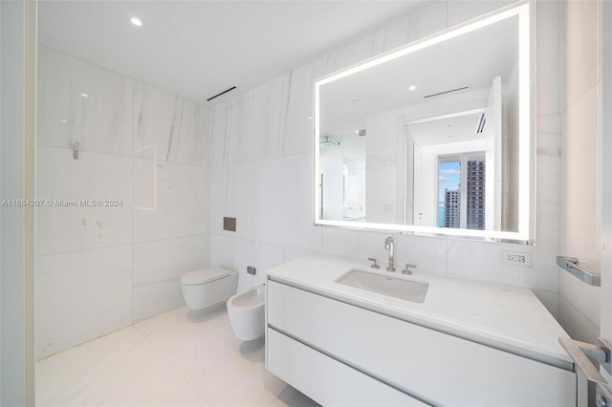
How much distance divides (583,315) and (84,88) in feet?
11.2

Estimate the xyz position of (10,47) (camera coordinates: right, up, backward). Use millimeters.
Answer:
(-443, 234, -329)

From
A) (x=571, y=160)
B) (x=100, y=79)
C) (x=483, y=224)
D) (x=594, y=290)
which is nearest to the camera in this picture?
(x=594, y=290)

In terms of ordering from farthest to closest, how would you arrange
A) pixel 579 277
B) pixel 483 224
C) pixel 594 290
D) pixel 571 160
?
pixel 483 224 → pixel 571 160 → pixel 594 290 → pixel 579 277

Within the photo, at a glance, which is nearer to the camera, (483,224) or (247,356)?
(483,224)

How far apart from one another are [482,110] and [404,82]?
495 millimetres

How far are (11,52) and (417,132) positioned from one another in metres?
1.63

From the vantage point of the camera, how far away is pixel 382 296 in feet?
3.45

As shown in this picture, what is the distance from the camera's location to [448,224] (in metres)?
1.33

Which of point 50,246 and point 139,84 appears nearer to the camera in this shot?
point 50,246

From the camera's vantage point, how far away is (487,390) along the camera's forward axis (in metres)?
0.77

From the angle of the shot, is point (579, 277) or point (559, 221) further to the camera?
point (559, 221)

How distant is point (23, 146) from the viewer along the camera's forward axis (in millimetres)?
345

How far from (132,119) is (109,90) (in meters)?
0.27

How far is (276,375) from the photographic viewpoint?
1.41m

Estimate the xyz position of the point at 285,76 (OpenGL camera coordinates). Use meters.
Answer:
(-0.19, 1.17, -2.02)

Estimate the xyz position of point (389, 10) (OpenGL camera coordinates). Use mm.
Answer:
(515, 1192, -1351)

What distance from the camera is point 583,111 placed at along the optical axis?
0.86m

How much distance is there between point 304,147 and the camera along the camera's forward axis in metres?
1.89

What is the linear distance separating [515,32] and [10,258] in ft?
6.53

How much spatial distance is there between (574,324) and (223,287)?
246 centimetres

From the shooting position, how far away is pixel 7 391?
0.33 meters

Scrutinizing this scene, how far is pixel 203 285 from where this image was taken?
2145 mm
